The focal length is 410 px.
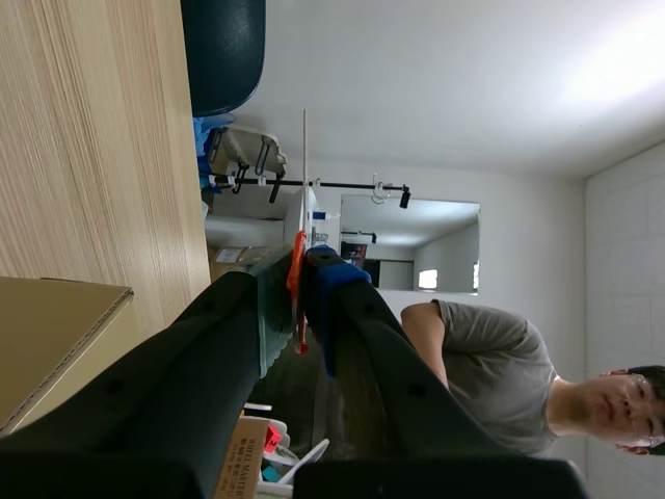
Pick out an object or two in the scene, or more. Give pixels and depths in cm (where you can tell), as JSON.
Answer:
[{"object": "grey shirt", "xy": [499, 364], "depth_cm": 80.5}, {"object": "paddle", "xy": [303, 177]}]

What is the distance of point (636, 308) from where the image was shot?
2058 millimetres

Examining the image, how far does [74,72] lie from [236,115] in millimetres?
1847

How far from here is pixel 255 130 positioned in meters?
1.989

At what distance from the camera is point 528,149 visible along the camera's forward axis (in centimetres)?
217.0

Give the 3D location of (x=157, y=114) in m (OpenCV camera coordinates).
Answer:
(-0.175, -0.128, 0.391)

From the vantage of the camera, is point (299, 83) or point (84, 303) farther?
point (299, 83)

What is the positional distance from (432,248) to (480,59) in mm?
1494

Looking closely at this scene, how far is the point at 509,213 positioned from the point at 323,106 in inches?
54.53

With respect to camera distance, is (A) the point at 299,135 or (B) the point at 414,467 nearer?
(B) the point at 414,467

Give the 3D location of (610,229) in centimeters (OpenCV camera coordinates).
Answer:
(154.6, -10.2, 228.1)

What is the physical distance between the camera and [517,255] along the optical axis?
98.75 inches

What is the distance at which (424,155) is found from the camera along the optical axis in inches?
93.32

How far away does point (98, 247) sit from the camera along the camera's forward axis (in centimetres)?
30.8

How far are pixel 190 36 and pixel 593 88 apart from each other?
1.652 m

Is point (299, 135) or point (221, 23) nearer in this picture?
point (221, 23)

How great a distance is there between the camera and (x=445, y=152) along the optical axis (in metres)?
2.296

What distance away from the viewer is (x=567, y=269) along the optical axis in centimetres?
248.5
